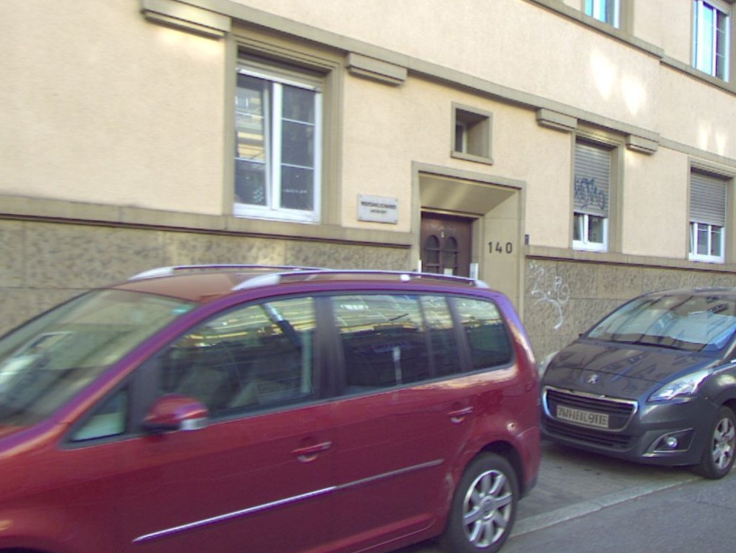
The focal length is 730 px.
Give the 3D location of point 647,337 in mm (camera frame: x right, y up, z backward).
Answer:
(2698, -558, -6864)

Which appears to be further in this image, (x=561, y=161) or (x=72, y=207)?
(x=561, y=161)

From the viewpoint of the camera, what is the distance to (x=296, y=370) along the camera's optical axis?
3.61 metres

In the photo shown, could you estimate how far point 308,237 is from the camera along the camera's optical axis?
8.07 meters

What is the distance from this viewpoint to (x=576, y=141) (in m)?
11.4

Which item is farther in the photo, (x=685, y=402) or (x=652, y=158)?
(x=652, y=158)

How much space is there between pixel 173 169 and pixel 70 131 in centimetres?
95

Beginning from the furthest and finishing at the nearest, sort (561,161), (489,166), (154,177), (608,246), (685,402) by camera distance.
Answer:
(608,246) → (561,161) → (489,166) → (154,177) → (685,402)

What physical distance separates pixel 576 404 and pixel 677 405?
873 mm

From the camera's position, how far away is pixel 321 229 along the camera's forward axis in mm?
8092

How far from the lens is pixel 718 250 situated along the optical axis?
567 inches

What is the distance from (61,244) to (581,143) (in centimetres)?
804

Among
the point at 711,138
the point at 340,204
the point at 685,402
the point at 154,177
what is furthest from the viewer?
the point at 711,138

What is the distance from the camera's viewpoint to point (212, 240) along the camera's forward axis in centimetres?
737

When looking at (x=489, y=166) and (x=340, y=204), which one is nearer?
(x=340, y=204)

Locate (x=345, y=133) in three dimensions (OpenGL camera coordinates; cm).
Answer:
(-25, 158, -843)

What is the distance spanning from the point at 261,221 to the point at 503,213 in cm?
409

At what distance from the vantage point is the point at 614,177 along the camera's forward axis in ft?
39.3

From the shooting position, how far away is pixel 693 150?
43.6 feet

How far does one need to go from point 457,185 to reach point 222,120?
3470 mm

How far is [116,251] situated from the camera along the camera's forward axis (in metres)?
6.78

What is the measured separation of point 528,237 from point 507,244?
0.34m

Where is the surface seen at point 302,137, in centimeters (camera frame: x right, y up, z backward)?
(-73, 151, -830)
